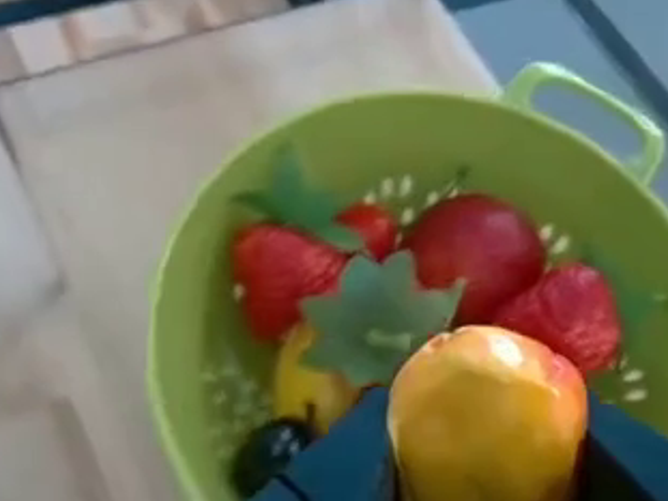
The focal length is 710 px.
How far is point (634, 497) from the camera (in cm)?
7.7
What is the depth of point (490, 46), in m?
1.73
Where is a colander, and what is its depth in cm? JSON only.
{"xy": [664, 332], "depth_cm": 20.2}
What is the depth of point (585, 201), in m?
0.22
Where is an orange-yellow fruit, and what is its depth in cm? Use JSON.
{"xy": [488, 446], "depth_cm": 8.7}
